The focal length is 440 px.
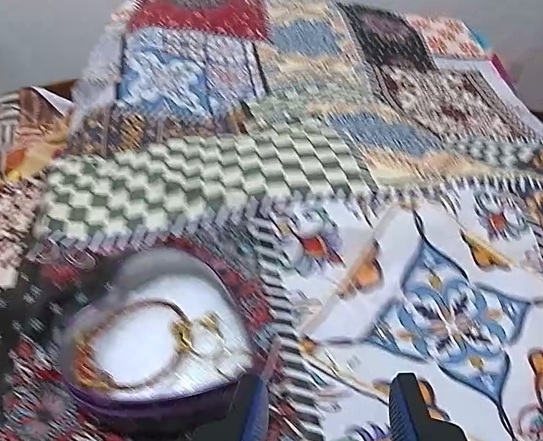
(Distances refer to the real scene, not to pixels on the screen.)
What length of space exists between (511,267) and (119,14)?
0.77 m

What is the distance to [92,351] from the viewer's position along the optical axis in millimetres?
197

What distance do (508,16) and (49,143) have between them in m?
1.67

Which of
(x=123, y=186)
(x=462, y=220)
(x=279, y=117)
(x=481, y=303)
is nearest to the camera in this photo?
(x=481, y=303)

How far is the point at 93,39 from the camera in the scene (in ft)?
4.57

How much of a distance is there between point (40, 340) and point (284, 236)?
0.539 ft

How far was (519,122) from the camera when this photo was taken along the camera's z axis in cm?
61.3

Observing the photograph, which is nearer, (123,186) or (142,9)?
(123,186)

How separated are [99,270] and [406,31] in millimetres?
715

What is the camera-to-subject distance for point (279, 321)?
0.797 ft

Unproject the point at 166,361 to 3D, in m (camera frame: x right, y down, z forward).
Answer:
(-0.051, 0.065, 0.198)

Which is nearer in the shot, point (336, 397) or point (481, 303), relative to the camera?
point (336, 397)

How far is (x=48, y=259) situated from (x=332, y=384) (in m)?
0.19

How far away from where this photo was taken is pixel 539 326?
0.773 feet

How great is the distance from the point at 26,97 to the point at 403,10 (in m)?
1.27

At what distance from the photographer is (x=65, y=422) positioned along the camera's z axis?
18.9 centimetres

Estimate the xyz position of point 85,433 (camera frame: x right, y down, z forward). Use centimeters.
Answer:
(-9.5, 9.9, 18.4)

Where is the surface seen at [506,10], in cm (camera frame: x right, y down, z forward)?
(88.5, -87.3, 142.9)

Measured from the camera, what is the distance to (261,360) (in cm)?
22.3

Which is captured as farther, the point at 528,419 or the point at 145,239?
the point at 145,239

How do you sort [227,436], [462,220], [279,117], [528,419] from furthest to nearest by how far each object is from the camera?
[279,117] > [462,220] > [528,419] > [227,436]

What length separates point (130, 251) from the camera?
28.4 centimetres

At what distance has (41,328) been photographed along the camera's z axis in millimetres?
228
